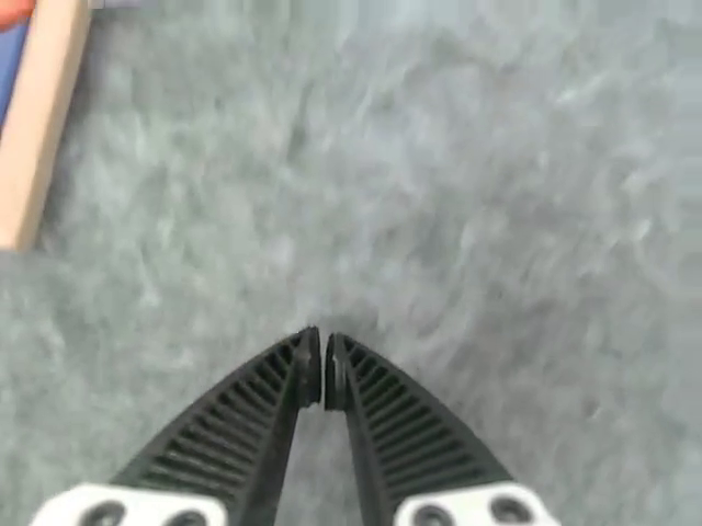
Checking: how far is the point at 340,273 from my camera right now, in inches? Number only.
5.6
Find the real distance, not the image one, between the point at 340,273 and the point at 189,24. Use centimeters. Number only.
8.3
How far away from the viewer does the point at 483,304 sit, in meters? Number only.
0.150
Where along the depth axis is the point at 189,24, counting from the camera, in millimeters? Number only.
142
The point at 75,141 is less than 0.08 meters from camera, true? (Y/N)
N
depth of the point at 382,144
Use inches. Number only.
5.9
